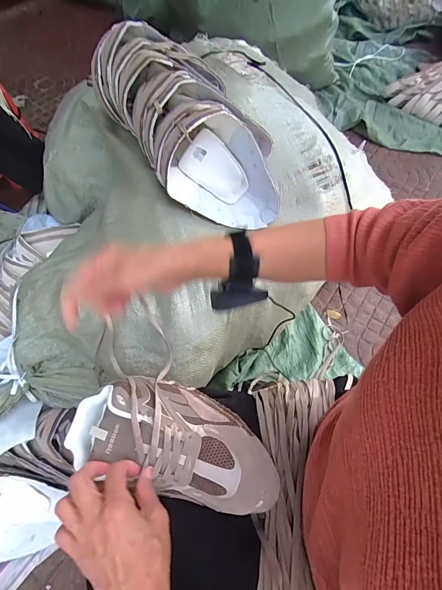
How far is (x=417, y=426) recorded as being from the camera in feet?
0.685

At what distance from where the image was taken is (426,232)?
0.264m

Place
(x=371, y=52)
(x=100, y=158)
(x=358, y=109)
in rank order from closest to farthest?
(x=100, y=158) < (x=358, y=109) < (x=371, y=52)

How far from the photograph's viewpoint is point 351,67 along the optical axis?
1442 millimetres

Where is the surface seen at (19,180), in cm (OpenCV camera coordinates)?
(-55.3, -31.4, 86.9)

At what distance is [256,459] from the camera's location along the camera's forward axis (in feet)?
1.233

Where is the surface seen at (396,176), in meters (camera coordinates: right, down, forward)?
(0.687, -0.464, 1.243)

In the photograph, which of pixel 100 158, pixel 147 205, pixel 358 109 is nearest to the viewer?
pixel 147 205

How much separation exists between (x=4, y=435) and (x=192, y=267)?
1.736ft

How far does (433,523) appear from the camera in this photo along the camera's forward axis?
0.583 feet

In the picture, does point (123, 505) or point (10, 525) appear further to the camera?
point (10, 525)

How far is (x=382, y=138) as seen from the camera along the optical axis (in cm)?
131.0

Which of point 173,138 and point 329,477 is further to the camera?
point 173,138

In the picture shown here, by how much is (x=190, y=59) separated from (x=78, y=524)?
0.683 m

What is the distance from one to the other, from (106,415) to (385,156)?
139.9 cm

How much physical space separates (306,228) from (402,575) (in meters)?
0.300

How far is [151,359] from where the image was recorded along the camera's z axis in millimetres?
525

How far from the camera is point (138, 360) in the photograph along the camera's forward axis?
0.523m

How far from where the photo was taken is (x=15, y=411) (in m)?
0.617

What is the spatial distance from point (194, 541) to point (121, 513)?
0.495ft

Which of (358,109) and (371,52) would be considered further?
(371,52)

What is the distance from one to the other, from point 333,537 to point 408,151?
4.789 feet

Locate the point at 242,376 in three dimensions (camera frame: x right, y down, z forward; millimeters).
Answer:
(53, 198, 770)
